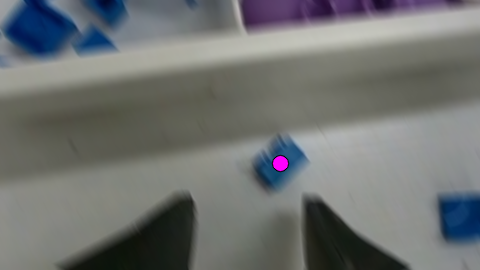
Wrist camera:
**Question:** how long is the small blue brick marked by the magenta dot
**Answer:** roughly 1.8 centimeters

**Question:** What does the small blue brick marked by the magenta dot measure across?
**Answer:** roughly 1.2 centimeters

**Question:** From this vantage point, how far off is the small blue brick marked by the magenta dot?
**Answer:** roughly 15.8 centimeters

